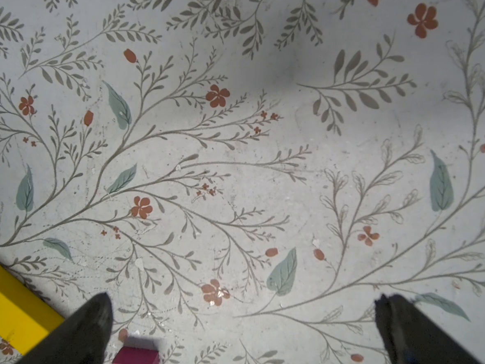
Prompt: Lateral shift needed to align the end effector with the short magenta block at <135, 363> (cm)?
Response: 8.2 left

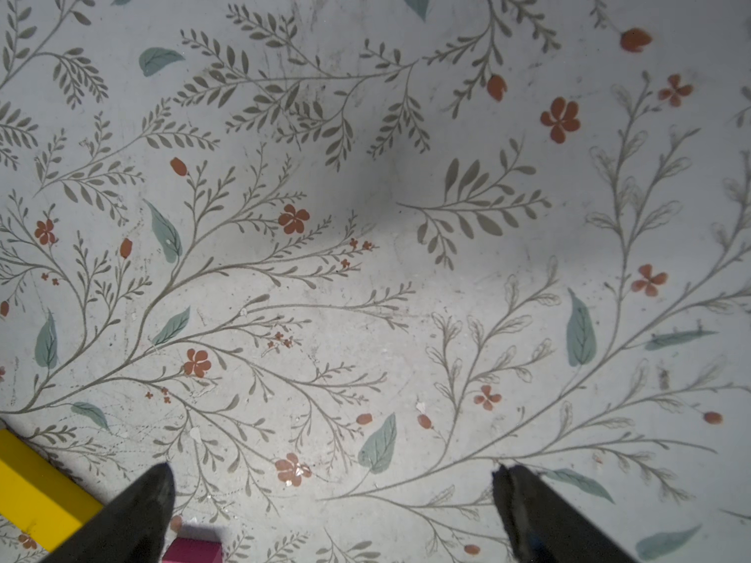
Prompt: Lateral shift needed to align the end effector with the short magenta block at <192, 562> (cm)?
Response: 8.2 left

